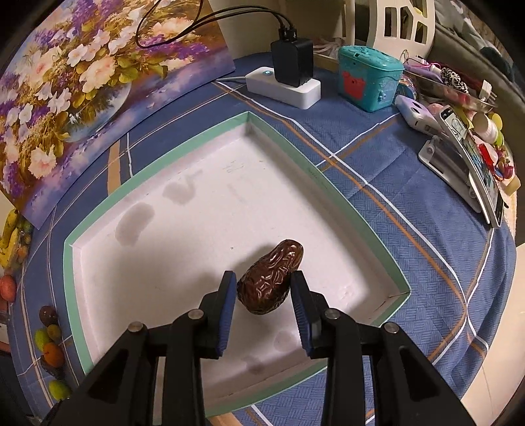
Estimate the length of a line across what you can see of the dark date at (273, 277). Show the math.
Actual size ≈ 5.4 cm
Edges: (245, 306), (303, 248)
Size in the image = √((303 − 245)² + (306 − 248)²) = 82 px
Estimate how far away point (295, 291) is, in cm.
10.6
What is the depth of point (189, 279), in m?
0.159
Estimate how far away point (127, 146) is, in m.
0.265
